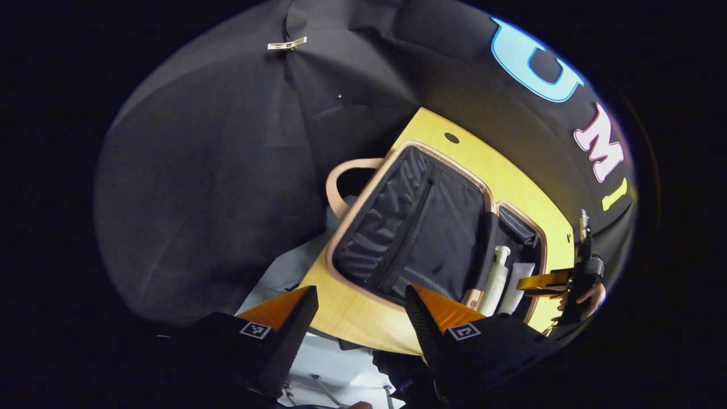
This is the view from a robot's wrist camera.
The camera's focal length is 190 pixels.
Could you figure out which of the surface at (x=262, y=238) and the surface at (x=500, y=145) is farther away?
the surface at (x=262, y=238)

Next, the distance between the surface at (x=393, y=85) and the surface at (x=464, y=90).
approx. 0.229 m

The surface at (x=315, y=142) is how far from the camera?
approx. 0.559 m

How far is the surface at (x=393, y=85) from where the picture was taken?
approx. 0.454 m

What distance separates the surface at (x=380, y=186) from the camera?
approx. 0.266 m

Camera distance of the surface at (x=425, y=114)?
approx. 0.527 m

